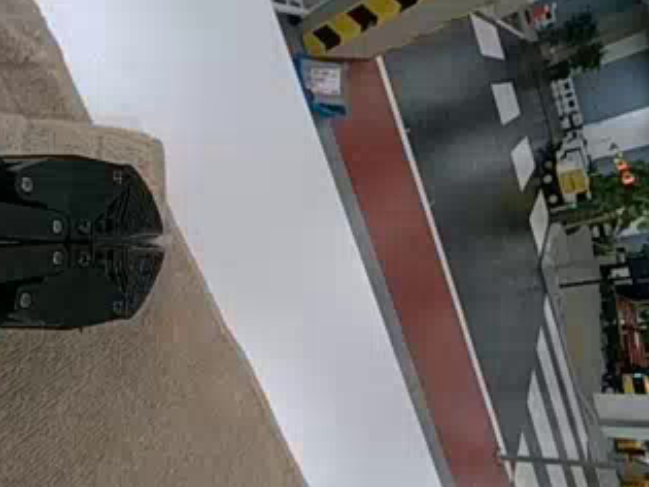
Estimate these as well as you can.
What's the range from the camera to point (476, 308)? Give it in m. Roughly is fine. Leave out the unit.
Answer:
3.5
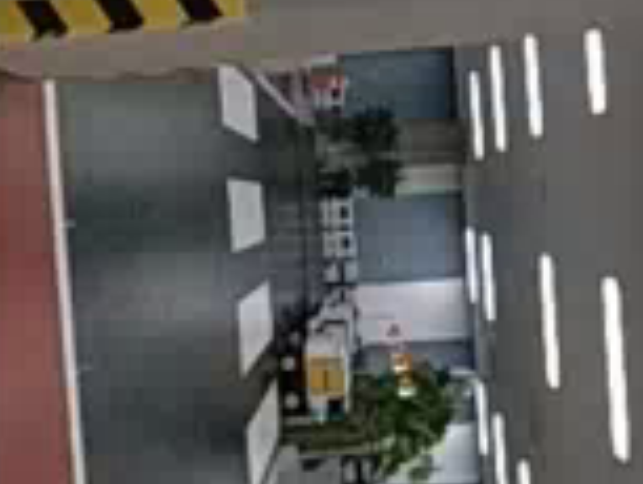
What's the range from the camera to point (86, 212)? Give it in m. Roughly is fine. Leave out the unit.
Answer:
3.5
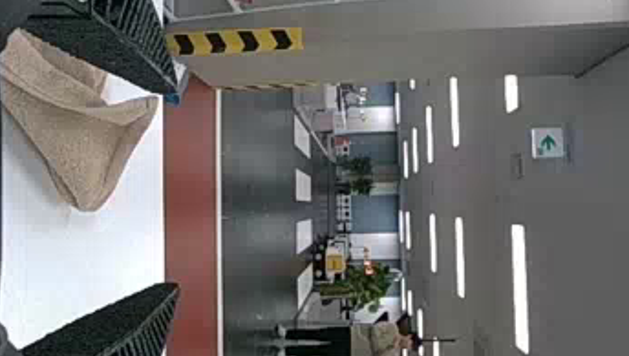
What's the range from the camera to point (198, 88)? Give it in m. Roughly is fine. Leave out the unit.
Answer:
2.9
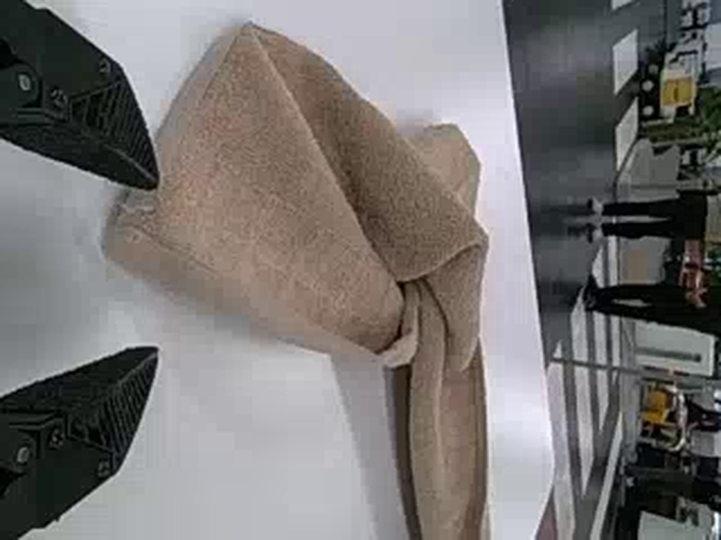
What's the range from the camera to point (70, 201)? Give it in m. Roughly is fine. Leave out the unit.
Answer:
0.2
